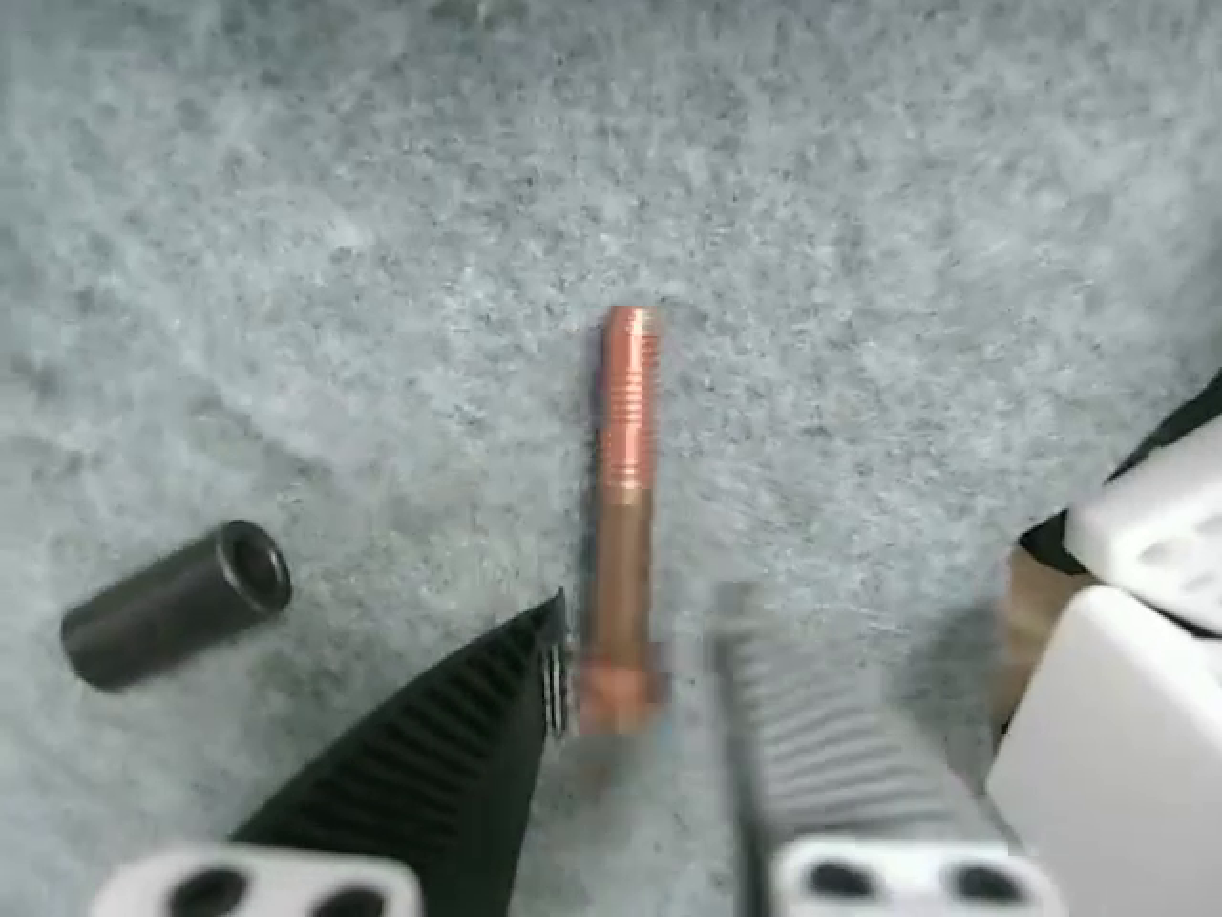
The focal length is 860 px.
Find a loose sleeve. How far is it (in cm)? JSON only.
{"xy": [178, 602], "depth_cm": 15.1}
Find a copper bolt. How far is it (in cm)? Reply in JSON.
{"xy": [625, 480], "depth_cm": 14.6}
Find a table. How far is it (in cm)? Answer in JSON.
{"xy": [917, 287], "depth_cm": 14.0}
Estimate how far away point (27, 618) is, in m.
0.17
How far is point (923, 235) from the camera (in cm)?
13.6
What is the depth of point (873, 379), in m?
0.15
